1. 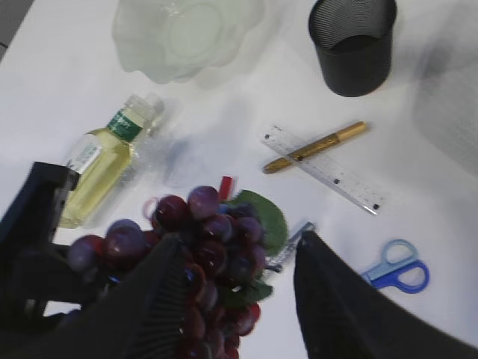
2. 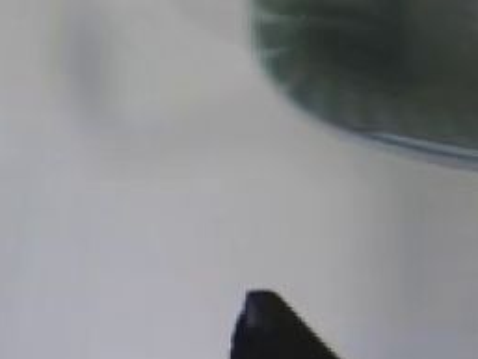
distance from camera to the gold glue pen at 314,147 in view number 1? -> 434 mm
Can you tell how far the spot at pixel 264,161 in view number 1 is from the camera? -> 465 mm
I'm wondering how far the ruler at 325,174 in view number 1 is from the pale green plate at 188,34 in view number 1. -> 310 mm
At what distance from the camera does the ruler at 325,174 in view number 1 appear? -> 429 mm
